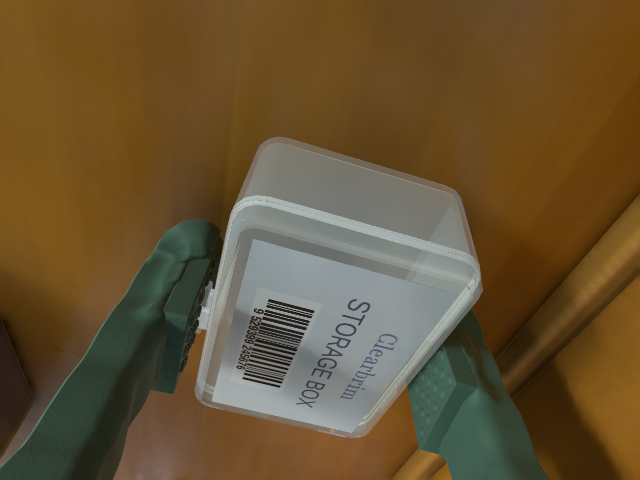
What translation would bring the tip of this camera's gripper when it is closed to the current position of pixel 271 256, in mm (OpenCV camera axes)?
(-9, -14, -40)

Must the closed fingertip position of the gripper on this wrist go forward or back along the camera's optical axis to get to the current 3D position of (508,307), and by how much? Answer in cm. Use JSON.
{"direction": "forward", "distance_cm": 1.9}

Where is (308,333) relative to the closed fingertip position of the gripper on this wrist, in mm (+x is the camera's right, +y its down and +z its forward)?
(-1, 5, -24)

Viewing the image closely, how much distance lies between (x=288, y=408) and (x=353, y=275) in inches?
2.38

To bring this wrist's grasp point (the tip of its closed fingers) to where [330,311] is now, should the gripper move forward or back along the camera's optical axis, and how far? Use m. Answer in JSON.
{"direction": "back", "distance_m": 0.030}

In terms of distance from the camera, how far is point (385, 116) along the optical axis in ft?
0.37

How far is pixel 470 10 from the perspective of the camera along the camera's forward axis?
0.10m

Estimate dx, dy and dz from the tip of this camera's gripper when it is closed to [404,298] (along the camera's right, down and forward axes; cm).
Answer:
(2.0, -0.5, -3.6)

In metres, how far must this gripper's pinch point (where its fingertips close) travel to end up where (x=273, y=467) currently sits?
0.17

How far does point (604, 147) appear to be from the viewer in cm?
11.3

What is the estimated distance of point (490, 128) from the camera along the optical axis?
0.368ft

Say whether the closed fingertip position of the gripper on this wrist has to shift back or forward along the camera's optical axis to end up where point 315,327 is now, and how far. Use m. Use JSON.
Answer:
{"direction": "back", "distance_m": 0.026}

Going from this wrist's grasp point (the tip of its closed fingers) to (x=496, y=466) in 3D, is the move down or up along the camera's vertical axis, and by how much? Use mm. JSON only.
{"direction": "down", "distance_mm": 25}

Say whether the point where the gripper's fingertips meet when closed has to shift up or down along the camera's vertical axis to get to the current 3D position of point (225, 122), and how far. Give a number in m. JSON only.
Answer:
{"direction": "up", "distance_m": 0.047}

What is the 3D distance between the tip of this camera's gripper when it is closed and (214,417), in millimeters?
126

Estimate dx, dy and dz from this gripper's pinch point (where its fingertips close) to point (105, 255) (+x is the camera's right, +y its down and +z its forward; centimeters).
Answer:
(-7.1, -1.2, 2.0)

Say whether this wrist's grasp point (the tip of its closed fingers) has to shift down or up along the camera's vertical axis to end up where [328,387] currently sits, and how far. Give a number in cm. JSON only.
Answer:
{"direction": "down", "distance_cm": 2.3}

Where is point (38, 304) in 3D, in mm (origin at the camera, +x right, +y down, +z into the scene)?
(-108, 25, 177)

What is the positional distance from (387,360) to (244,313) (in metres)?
0.04

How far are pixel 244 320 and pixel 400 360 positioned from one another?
0.130 feet
